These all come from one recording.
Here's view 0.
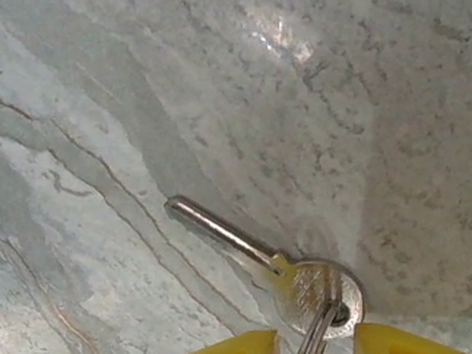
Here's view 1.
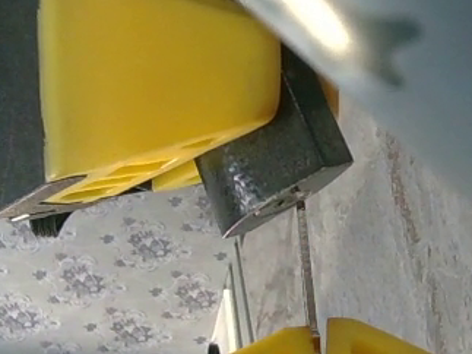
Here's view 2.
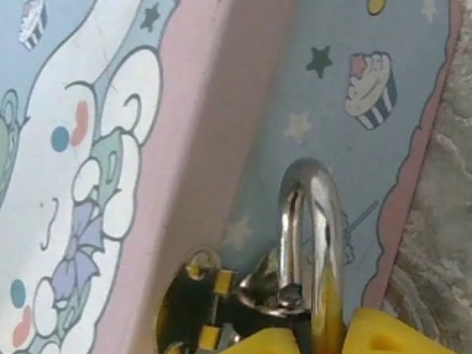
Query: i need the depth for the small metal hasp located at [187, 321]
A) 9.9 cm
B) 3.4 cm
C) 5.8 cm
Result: A
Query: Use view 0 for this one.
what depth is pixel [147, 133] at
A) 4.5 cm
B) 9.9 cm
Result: B
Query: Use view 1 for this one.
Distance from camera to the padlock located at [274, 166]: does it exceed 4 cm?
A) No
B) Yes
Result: B
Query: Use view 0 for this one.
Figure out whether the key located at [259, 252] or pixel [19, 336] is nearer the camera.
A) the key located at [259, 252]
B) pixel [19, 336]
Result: A
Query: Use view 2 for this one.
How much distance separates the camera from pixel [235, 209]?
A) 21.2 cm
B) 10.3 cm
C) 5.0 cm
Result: B
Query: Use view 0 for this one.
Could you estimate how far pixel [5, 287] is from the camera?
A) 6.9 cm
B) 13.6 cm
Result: B
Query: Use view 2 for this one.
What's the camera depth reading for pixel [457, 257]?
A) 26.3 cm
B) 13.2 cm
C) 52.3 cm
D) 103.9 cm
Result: B
